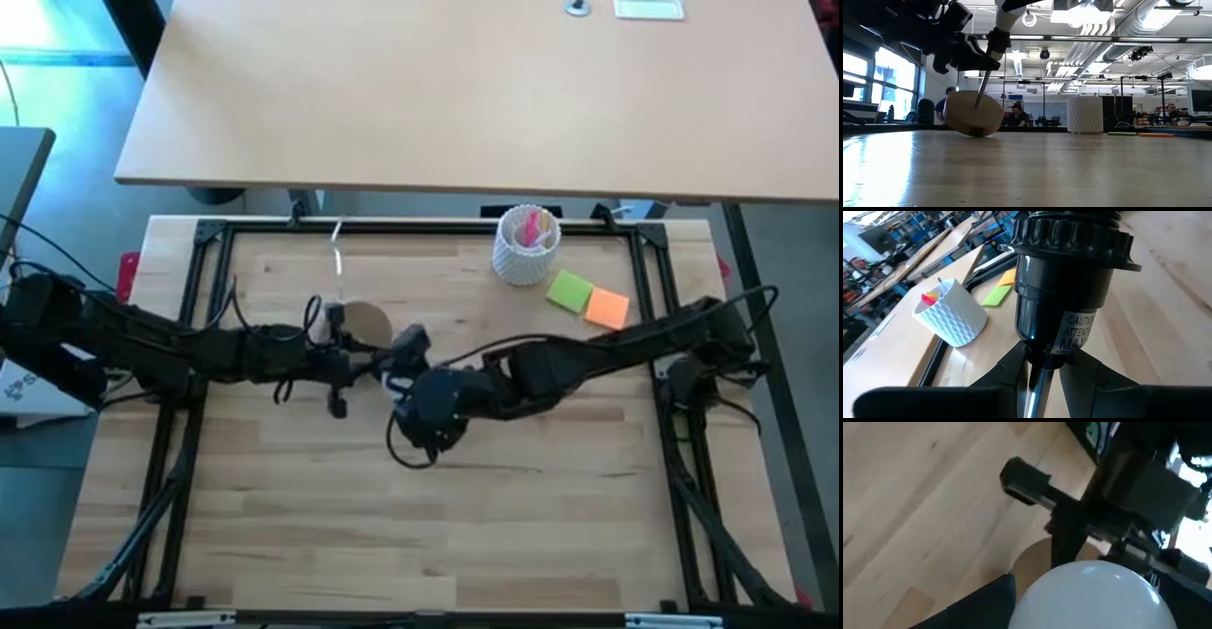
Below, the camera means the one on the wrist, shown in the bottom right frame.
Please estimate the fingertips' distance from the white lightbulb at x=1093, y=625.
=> Around 2.6 centimeters, I'd say.
